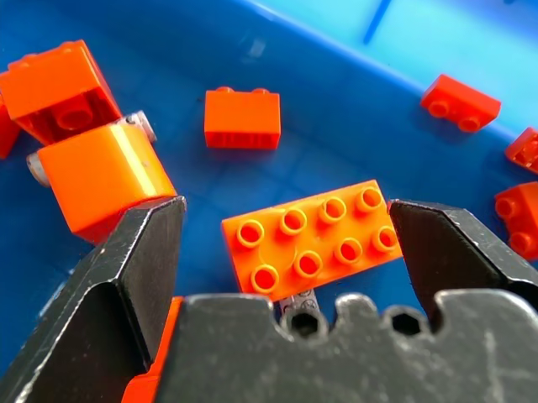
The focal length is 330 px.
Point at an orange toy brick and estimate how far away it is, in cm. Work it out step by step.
Position in the image: (290, 248)
Edges: (299, 200), (324, 283)
Apparent size = √((324 − 299)² + (283 − 200)²) = 87 px
Physical size ≈ 3.0 cm
Distance from the camera = focal length × physical size ÷ apparent size = 330 × 3.0 ÷ 87 = 11.4 cm
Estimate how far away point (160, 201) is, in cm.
9.3
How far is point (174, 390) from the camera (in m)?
0.041
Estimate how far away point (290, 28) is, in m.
0.163
